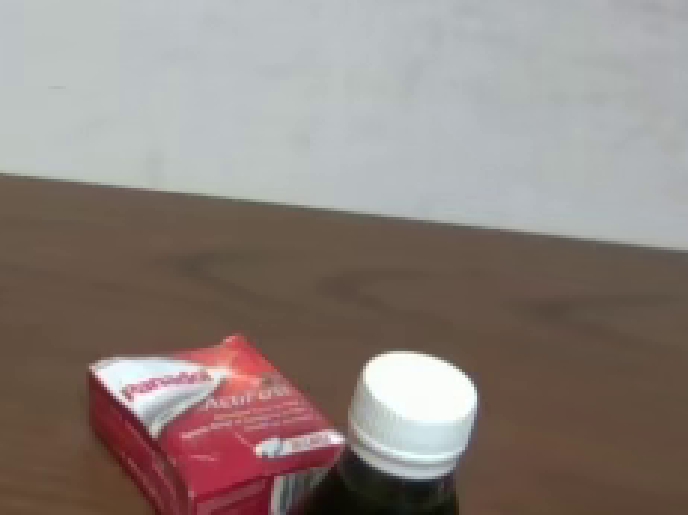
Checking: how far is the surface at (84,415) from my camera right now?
About 39 centimetres.

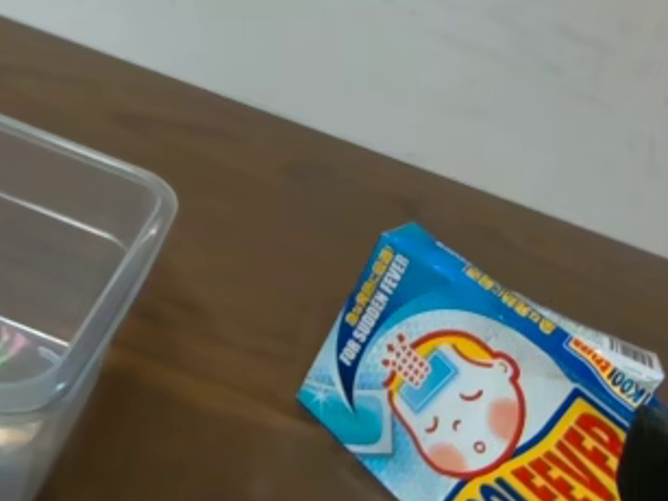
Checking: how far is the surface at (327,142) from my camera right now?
About 61 centimetres.

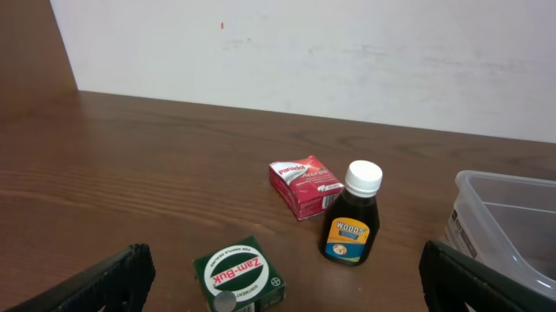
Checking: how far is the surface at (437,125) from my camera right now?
About 59 centimetres.

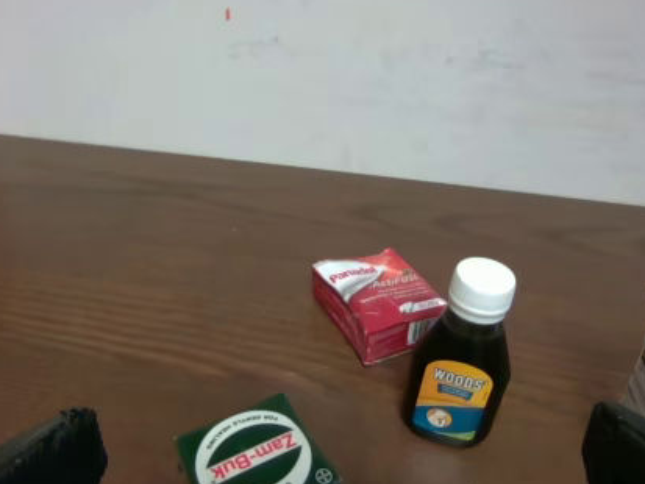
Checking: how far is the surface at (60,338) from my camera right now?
About 35 centimetres.

